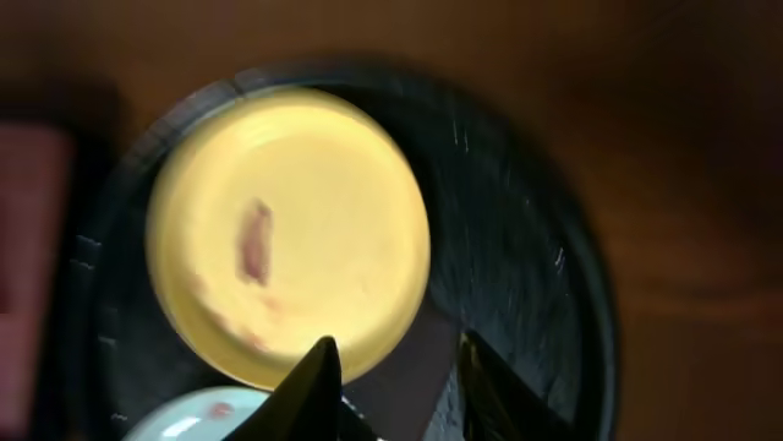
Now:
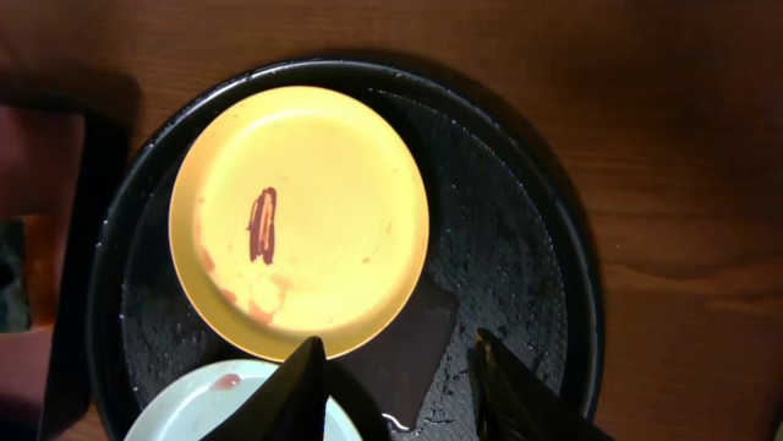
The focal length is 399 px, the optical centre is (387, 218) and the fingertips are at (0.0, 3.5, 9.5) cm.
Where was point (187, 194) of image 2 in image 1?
[175, 213]
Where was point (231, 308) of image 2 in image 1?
[222, 332]
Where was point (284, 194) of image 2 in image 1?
[279, 214]
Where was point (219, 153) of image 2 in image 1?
[210, 171]
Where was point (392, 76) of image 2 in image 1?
[392, 86]
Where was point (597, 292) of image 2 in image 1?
[611, 318]
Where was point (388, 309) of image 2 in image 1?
[387, 335]
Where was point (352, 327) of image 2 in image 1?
[349, 354]
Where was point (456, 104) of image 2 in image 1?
[460, 116]
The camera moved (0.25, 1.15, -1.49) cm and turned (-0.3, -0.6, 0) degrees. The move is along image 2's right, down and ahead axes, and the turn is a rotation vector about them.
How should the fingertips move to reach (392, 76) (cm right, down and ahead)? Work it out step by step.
In image 1: (392, 86)
Lens distortion: small
With the camera's turn undone = (392, 86) rotated by (0.3, 0.6, 0) degrees = (396, 84)
Shift in y = 84 − 76 = 8 px, too small to triangulate
Depth by eye ≈ 26.4 cm
Right of the camera = (x − centre x) × depth ÷ focal length = (392 − 387) × 26.4 ÷ 399 = 0.3 cm
Down from the camera = (y − centre y) × depth ÷ focal length = (76 − 218) × 26.4 ÷ 399 = -9.4 cm
From the fingertips = (right, down, depth) − fingertips = (0.3, -9.4, 26.4) − (0.0, 3.5, 9.5) = (0.3, -12.9, 16.9) cm
Would the fingertips close on that exact spot? no
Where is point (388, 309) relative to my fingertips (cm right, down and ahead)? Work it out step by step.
In image 1: (387, 335)
Lens distortion: small
With the camera's turn undone = (387, 335) rotated by (0.3, 0.6, 0) degrees = (391, 333)
Shift in y = 333 − 309 = 24 px
Pixels from centre = 333 − 218 = 115 px
Depth = (focal length × move down − pixels from centre × move ahead) ÷ shift = (399 × 1.15 − 115 × (-1.49)) ÷ 24 = (458.85 − (-171.35)) ÷ 24 = 630.2 ÷ 24 = 26.3 cm
Right of the camera = (x − centre x) × depth ÷ focal length = (388 − 387) × 26.3 ÷ 399 = 0.1 cm
Down from the camera = (y − centre y) × depth ÷ focal length = (309 − 218) × 26.3 ÷ 399 = 6.0 cm
From the fingertips = (right, down, depth) − fingertips = (0.1, 6.0, 26.3) − (0.0, 3.5, 9.5) = (0.1, 2.5, 16.8) cm
Would the fingertips close on that exact spot? no
